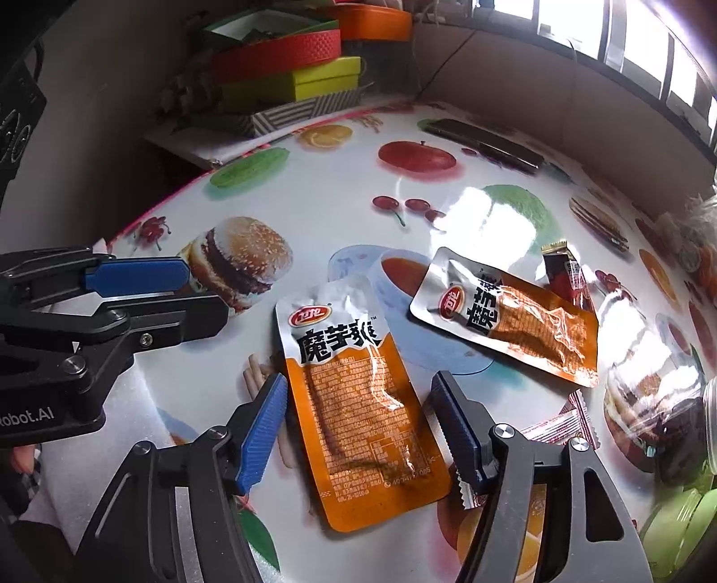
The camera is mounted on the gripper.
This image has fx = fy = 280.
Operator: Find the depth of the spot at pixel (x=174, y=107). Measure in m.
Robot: about 0.511 meters
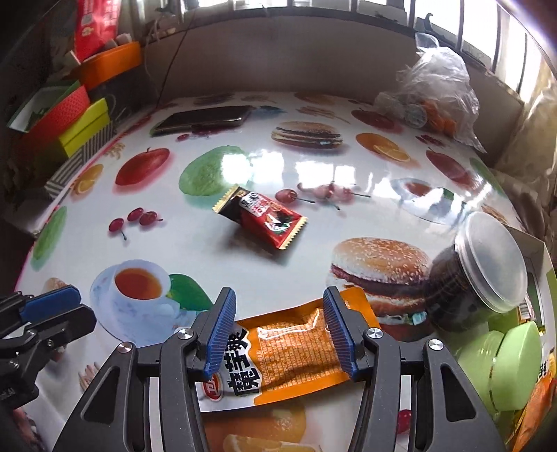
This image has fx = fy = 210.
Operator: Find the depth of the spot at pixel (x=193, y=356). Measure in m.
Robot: about 0.068 meters
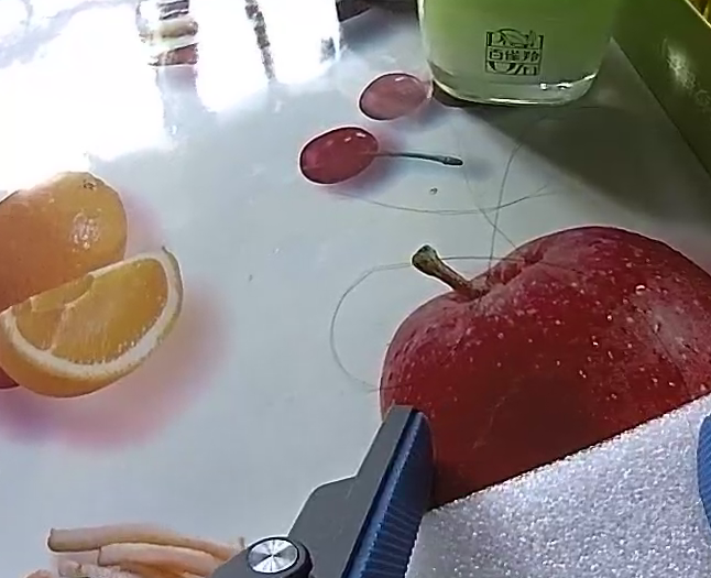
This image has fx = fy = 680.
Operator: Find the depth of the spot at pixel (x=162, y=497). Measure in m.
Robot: about 0.132 meters
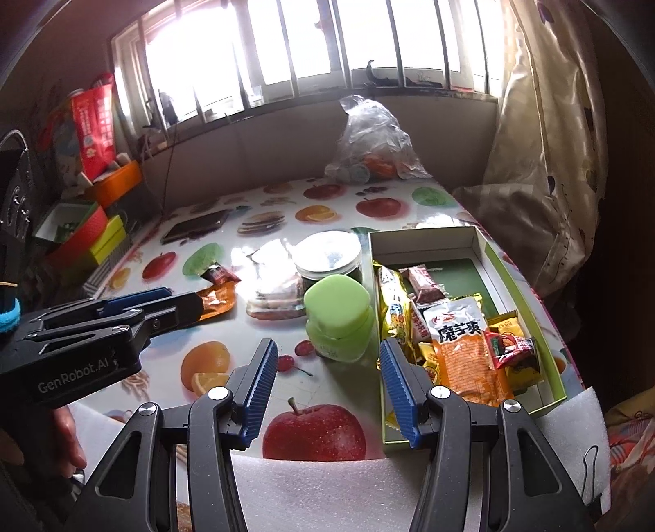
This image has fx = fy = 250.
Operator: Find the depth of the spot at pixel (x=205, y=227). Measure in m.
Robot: about 0.483 meters
